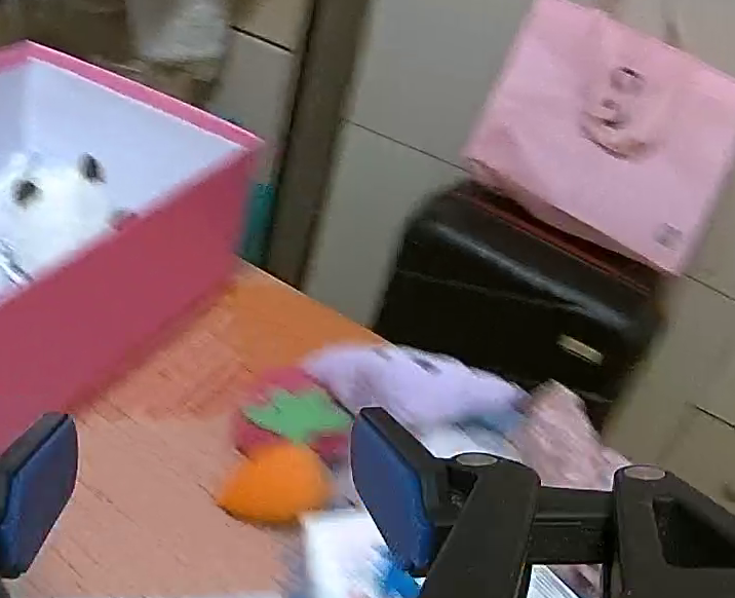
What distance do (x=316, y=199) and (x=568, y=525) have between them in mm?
1275

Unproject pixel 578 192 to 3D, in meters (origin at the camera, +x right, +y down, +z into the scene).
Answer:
(0.268, -0.128, 0.932)

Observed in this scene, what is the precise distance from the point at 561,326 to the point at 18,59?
27.16 inches

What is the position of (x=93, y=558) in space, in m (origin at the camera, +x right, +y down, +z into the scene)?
(-0.125, 0.125, 0.332)

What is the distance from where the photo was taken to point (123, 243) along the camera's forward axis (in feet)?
1.21

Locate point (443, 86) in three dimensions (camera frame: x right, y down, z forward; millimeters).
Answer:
(120, -310, 1106)

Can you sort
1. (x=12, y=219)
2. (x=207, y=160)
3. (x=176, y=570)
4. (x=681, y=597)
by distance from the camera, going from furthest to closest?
1. (x=207, y=160)
2. (x=12, y=219)
3. (x=176, y=570)
4. (x=681, y=597)

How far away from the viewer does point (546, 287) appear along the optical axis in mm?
935

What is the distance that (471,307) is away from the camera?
0.98 m

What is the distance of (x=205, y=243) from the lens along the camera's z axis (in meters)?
0.47

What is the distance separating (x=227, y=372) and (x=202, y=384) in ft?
0.06

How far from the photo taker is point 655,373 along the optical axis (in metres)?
1.16

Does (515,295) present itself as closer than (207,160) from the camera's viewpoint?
No

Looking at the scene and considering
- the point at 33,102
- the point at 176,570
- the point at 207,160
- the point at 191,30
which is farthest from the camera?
the point at 191,30

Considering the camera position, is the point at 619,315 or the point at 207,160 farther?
the point at 619,315

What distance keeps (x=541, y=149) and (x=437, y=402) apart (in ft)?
2.03

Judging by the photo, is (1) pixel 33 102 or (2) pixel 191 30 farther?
(2) pixel 191 30

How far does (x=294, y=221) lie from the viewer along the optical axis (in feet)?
4.49

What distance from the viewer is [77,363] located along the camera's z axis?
0.38 meters

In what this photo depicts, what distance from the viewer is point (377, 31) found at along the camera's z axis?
3.650 feet

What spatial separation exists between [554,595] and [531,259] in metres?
0.63

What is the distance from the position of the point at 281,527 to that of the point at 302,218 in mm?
1027

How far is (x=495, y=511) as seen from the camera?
0.09m
